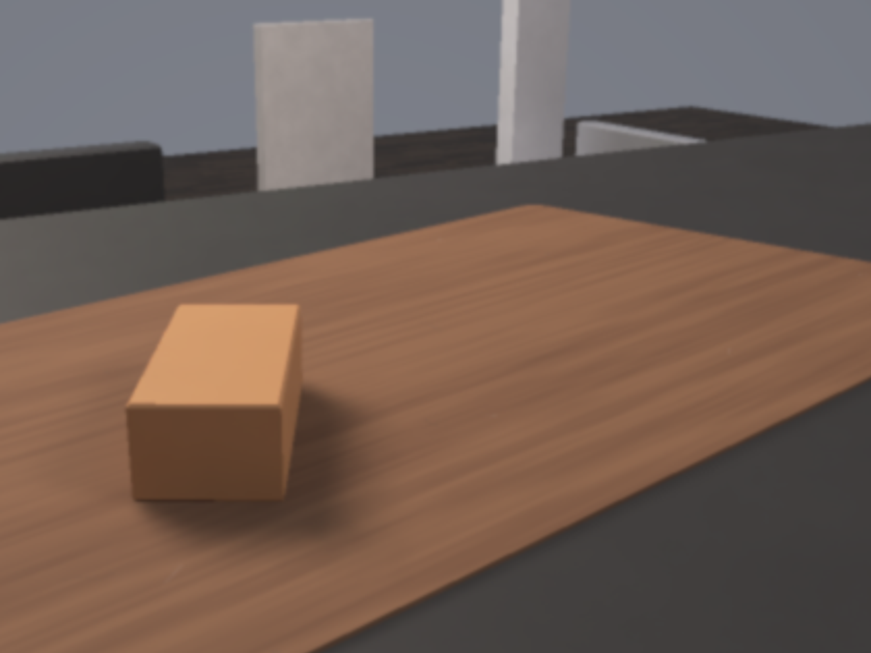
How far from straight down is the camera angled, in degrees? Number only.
73
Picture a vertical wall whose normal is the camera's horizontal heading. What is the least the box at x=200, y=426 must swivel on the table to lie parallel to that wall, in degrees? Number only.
87
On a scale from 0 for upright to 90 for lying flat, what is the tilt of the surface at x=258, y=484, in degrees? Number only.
0
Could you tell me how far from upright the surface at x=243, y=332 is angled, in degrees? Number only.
90
